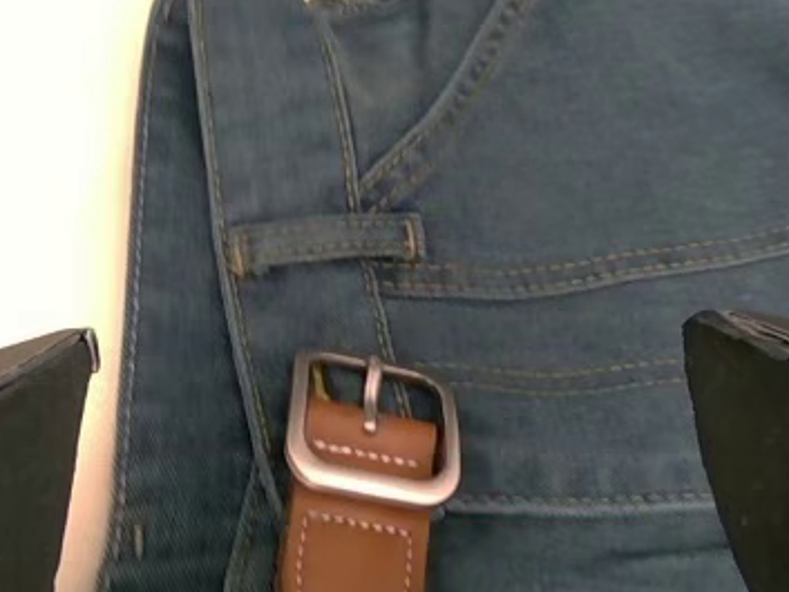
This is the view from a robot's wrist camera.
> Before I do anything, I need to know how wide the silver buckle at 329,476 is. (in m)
0.039 metres
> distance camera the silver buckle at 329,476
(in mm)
183 millimetres
